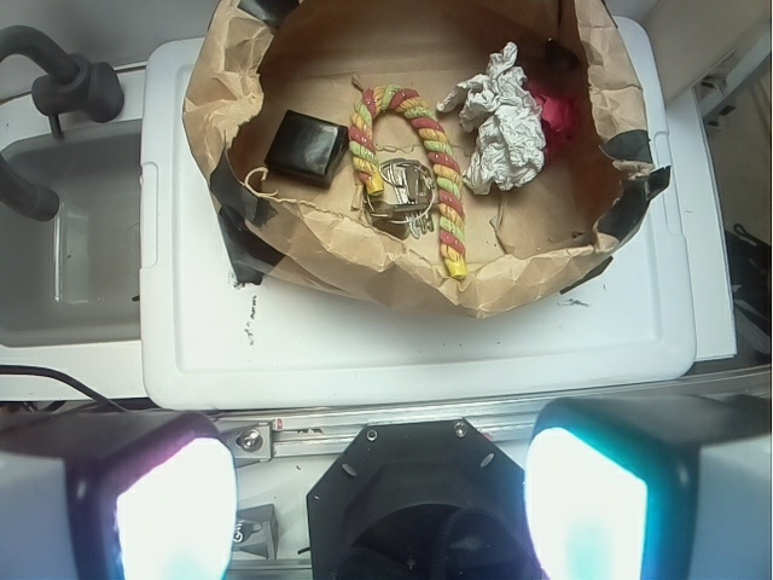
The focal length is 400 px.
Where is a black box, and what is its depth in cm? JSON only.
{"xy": [307, 146], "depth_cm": 27.7}
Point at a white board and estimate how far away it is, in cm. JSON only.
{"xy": [422, 338], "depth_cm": 28.7}
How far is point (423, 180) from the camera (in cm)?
29.3
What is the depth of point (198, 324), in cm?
29.5
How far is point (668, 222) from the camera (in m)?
0.29
